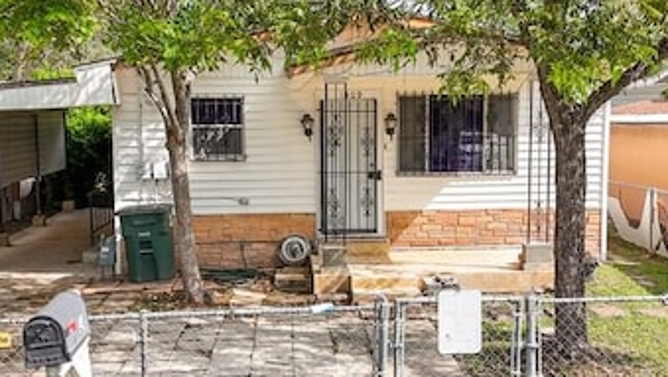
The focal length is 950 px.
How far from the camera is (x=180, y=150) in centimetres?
1136

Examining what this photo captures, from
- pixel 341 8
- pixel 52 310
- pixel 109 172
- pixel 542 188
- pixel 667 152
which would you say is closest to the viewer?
pixel 52 310

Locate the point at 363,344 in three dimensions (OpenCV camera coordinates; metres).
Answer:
(0.30, 1.59, 9.63)

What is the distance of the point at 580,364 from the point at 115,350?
4554mm

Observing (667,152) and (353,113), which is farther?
(667,152)

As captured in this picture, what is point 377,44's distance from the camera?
26.8ft

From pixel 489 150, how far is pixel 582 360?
19.2ft

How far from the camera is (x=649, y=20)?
21.3ft

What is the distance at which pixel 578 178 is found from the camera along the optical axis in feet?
26.8

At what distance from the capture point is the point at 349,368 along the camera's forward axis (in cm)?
868

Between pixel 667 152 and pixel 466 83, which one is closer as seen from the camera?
pixel 466 83

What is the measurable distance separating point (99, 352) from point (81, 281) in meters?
4.36

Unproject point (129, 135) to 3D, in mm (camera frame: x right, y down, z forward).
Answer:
(-2887, -746, 13412)

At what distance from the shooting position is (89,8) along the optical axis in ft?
33.2

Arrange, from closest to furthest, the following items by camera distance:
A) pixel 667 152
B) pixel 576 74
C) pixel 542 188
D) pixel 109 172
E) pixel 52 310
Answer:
pixel 52 310 < pixel 576 74 < pixel 542 188 < pixel 667 152 < pixel 109 172

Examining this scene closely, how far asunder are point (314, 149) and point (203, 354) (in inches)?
194

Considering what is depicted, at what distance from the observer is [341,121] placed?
13.6 m

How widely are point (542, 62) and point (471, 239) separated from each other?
7.02m

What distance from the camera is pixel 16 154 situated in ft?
67.1

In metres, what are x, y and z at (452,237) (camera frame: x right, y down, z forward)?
(1.70, 0.71, 13.56)

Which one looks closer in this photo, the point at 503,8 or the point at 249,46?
the point at 503,8

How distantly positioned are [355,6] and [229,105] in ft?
18.9

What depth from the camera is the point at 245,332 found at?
398 inches
